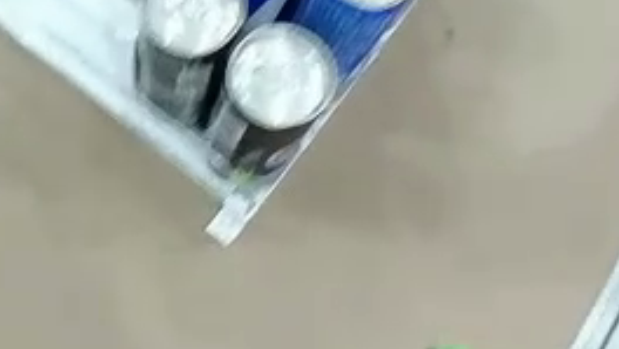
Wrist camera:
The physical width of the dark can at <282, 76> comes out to 1.9in.
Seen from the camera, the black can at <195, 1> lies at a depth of 16.4in.
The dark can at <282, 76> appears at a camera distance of 16.1in.
